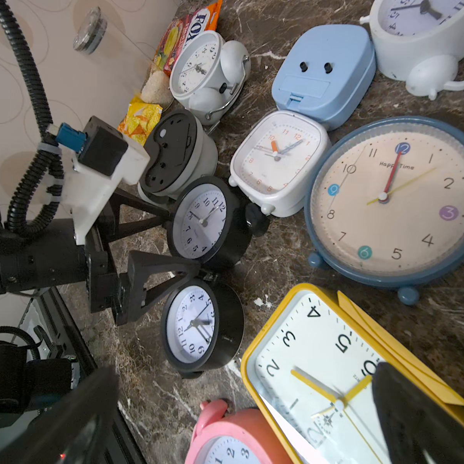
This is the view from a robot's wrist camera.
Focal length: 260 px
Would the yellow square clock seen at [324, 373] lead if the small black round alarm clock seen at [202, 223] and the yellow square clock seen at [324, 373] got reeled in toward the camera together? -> yes
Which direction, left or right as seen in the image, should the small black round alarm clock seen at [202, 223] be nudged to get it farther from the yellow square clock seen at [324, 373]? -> left
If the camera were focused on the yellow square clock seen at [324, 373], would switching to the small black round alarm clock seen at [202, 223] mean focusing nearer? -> no
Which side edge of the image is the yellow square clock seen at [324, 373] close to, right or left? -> right
